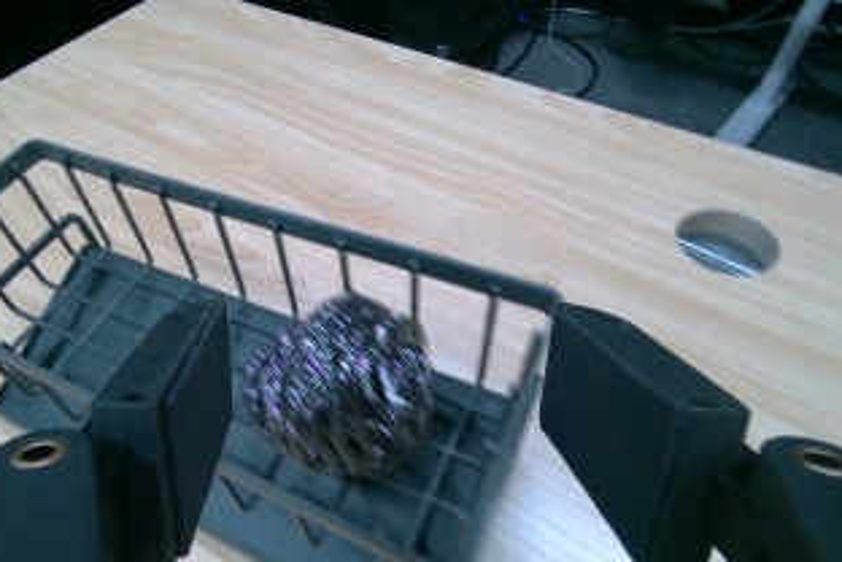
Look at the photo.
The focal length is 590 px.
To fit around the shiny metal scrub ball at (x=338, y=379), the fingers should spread 0.056 meters.
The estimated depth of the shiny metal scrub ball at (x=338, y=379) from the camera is 0.173 meters.
